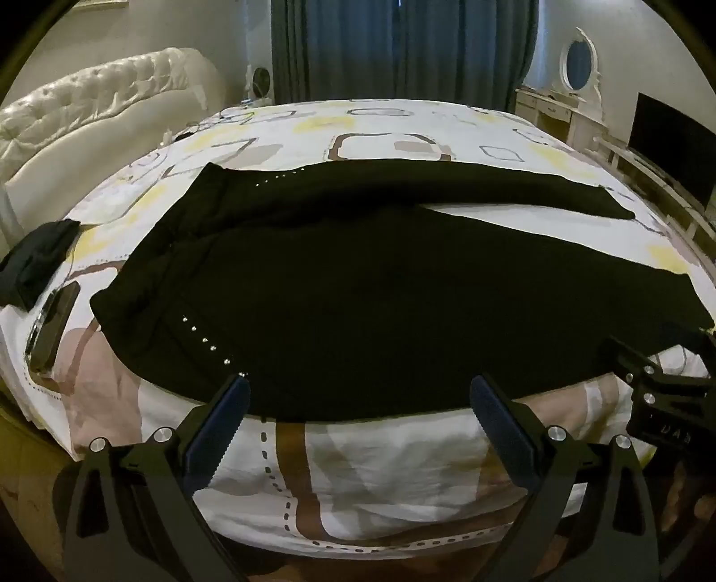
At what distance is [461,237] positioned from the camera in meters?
0.270

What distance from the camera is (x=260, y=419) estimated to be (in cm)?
15.3

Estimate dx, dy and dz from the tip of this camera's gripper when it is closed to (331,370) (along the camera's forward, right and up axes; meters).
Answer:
(0.040, -0.018, -0.011)

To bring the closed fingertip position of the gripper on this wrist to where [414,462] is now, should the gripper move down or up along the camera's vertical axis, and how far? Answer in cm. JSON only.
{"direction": "down", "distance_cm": 6.9}

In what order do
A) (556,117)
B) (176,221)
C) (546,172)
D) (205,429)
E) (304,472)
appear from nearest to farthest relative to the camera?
1. (205,429)
2. (304,472)
3. (176,221)
4. (546,172)
5. (556,117)

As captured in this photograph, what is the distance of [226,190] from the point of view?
1.232 ft

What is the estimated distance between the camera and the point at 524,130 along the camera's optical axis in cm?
91.6

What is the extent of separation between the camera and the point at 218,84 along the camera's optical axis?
119.8cm

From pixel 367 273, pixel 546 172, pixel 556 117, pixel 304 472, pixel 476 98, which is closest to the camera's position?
pixel 304 472

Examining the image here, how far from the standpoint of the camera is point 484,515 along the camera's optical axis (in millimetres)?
153

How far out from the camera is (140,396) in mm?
155

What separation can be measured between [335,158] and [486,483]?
534mm

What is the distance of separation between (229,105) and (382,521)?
2.173 m

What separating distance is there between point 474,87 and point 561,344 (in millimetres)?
3380

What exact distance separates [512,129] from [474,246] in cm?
104.9

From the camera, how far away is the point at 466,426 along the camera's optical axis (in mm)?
150

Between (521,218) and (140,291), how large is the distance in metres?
0.475

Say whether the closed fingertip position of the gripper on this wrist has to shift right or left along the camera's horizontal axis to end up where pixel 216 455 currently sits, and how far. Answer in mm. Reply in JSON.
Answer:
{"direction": "left", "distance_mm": 47}

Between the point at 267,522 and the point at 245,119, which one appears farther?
the point at 245,119

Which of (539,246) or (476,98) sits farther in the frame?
(476,98)

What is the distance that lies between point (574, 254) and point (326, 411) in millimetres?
326

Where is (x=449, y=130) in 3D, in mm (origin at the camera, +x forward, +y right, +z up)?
(702, 273, 523)

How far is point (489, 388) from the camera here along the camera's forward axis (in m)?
0.094

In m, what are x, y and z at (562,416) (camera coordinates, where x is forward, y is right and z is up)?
(0.146, 0.147, -0.086)

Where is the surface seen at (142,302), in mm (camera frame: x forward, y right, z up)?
(206, -214, -4)

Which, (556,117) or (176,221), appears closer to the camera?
(176,221)

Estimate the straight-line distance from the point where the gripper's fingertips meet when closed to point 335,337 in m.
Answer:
0.060
